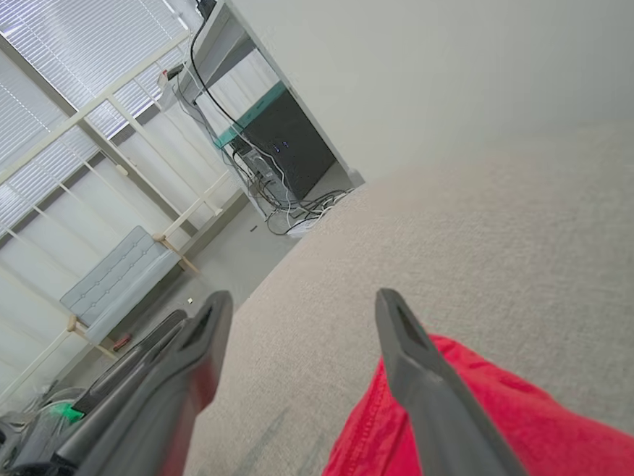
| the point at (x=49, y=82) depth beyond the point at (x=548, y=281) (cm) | 205 |
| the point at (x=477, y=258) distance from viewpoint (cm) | 29 |
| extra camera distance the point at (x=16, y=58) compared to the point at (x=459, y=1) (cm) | 161 |
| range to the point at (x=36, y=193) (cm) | 232 |
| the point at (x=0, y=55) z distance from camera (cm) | 214 |
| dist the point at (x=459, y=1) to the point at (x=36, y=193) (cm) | 275 |
